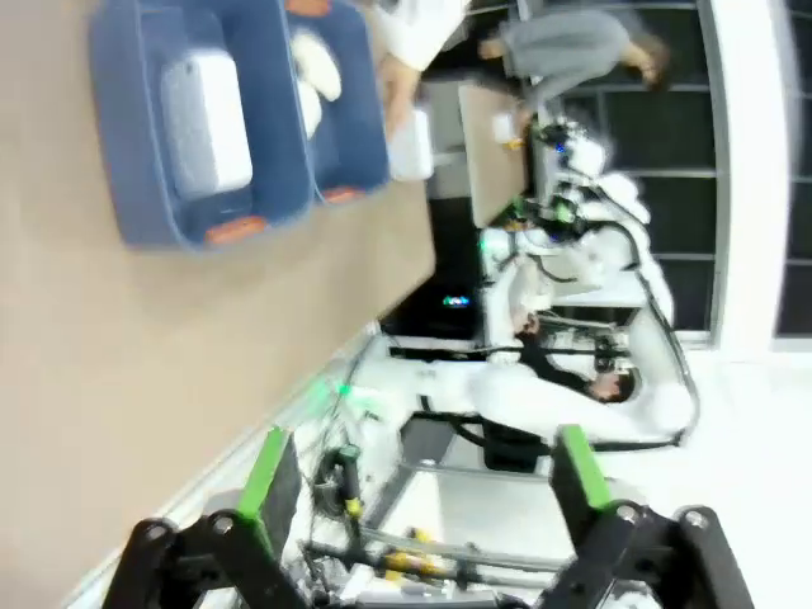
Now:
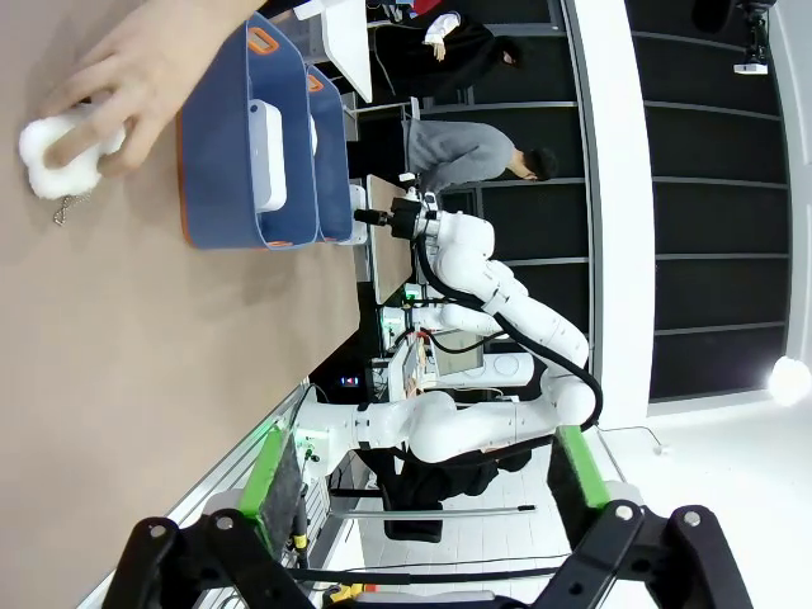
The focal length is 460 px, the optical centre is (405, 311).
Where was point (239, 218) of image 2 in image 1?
[158, 225]
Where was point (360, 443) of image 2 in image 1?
[425, 402]
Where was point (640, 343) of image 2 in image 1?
[767, 271]
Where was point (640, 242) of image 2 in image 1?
[771, 159]
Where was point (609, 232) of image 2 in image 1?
[738, 146]
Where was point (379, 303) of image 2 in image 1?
[480, 226]
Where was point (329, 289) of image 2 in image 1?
[381, 239]
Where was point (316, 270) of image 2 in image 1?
[359, 221]
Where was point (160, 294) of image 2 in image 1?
[94, 321]
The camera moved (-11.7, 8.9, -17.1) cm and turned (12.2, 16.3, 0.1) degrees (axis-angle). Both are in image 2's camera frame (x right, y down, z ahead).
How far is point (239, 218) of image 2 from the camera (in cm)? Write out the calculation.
In image 1: (158, 225)
Lens distortion: too large to triangulate
Depth by eye ≈ 44.0 cm
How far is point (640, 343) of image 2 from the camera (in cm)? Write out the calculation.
In image 1: (767, 271)
Lens distortion: too large to triangulate
Depth by eye ≈ 422.6 cm
